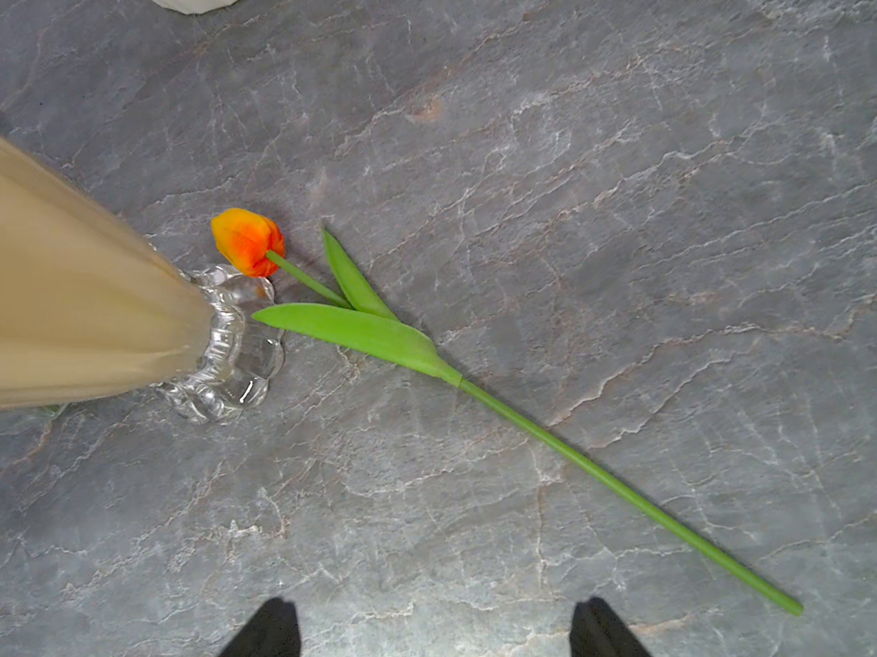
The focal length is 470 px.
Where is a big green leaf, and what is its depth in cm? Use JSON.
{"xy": [368, 333], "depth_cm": 23.6}
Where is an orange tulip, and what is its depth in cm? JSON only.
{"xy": [248, 235], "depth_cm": 25.3}
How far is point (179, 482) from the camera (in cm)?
28.0
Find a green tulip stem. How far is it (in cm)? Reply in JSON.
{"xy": [469, 388], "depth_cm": 23.2}
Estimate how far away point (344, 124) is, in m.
0.28
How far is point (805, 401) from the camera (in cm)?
19.6
